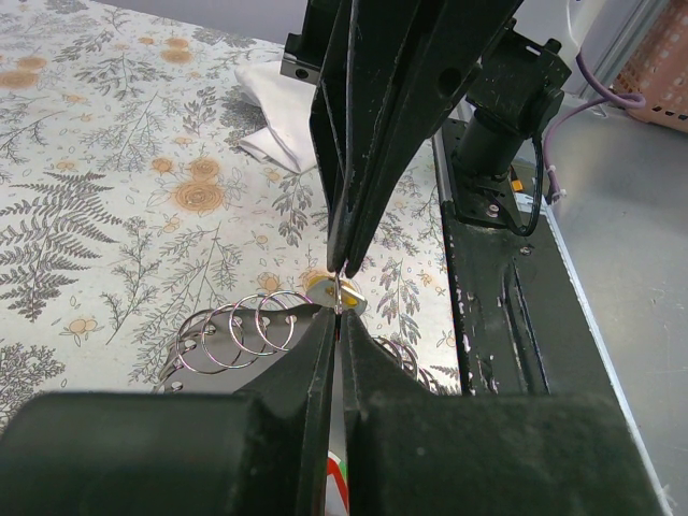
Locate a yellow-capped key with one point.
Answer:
(320, 286)

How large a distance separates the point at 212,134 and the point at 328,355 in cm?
39.9

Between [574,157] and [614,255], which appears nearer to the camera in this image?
[614,255]

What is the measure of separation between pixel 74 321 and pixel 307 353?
0.247 m

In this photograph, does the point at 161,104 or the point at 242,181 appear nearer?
the point at 242,181

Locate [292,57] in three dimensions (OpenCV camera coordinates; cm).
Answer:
(-2.3, -9.0, 18.1)

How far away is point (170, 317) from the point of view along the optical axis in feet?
0.960

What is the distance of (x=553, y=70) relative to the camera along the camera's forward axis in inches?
14.16

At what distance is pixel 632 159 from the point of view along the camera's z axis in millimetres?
595

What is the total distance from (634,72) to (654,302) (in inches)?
18.99

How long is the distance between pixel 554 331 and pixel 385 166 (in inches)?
10.78

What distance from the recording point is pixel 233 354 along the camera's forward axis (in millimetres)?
281

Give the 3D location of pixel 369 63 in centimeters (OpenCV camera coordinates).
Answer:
(0.7, -6.3, 13.2)

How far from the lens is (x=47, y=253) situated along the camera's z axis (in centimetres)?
30.7

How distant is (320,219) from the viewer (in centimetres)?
38.8

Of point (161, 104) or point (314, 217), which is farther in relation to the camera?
point (161, 104)

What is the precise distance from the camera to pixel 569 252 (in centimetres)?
42.6

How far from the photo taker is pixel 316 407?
70 mm
